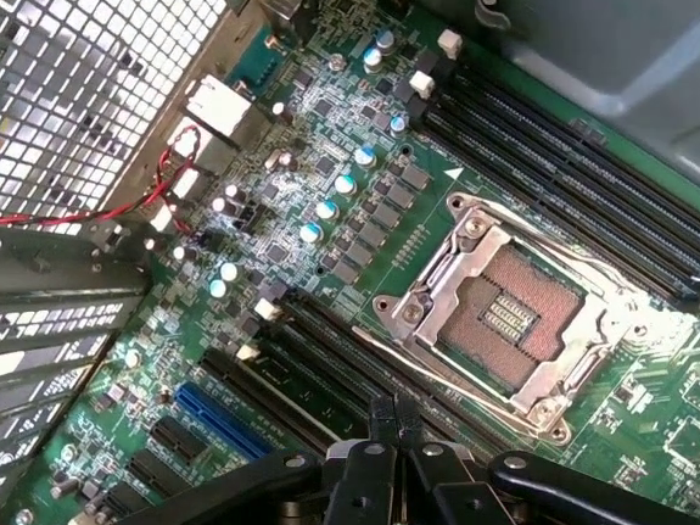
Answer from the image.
1. What's the z-distance of the point at (223, 324) from the camera in mm? Spell it out.
two hundred twenty-five millimetres
2. i need the depth for the point at (146, 284)
Answer in mm. Spell it out.
two hundred thirty millimetres
3. Depth to the CPU socket @ (510, 323), please. Answer in mm. Spell it out.
two hundred five millimetres
4. From where this photo was taken, how far away is the point at (554, 491) in mm? Spell it out.
ninety-one millimetres
5. How much is the distance from the CPU socket @ (510, 323) to the point at (406, 91) in mm? Spell it out.
one hundred ten millimetres
6. Is the point at (406, 91) nearer the camera than the point at (66, 176) is?
no
